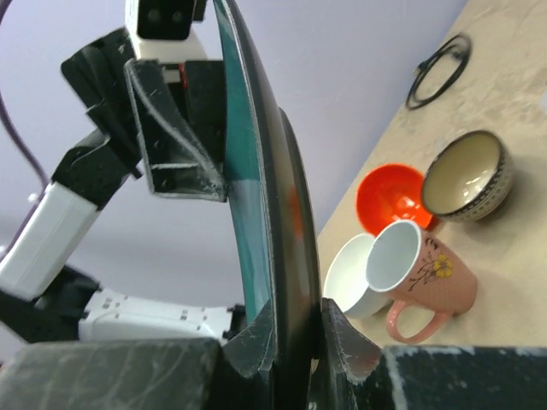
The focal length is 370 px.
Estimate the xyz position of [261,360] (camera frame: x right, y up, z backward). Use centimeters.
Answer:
(-0.2, -3.3, -7.8)

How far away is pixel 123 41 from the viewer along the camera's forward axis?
1.115 feet

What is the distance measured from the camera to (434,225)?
19.13 inches

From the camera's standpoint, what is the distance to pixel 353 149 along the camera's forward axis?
0.807m

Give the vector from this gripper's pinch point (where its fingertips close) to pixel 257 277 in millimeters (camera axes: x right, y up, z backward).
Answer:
(-20, -3, -68)

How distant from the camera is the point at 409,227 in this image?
0.373 meters

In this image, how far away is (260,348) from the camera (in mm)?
85

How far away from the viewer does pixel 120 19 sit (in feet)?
2.229

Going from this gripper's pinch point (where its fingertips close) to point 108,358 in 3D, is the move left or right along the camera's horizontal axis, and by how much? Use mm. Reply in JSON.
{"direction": "left", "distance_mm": 26}

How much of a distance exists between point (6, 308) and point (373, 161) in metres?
0.641

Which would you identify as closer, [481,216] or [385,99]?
[481,216]

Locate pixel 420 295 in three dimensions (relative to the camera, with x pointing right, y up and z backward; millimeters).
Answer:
(143, -88, -348)

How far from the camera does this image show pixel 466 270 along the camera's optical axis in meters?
0.371

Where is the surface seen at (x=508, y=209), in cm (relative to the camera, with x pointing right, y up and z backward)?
(26.3, -0.5, -39.1)

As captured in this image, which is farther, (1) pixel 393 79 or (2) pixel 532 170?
(1) pixel 393 79

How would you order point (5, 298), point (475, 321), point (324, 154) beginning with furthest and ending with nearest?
point (324, 154), point (5, 298), point (475, 321)

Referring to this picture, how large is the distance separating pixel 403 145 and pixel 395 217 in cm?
21.5

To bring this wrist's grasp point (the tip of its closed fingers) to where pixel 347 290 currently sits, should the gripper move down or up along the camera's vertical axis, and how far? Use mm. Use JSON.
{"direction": "down", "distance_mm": 88}

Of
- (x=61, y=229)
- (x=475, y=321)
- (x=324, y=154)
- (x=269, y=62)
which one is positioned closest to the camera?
(x=475, y=321)

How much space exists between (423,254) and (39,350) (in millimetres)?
345

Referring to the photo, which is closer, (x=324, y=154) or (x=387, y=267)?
(x=387, y=267)

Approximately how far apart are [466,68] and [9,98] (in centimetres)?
79.7

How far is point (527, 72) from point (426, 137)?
0.180m

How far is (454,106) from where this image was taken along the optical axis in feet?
1.935

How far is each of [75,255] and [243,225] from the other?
69.0cm

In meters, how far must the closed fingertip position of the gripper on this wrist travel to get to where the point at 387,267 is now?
0.280

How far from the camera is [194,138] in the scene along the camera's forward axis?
0.263 meters
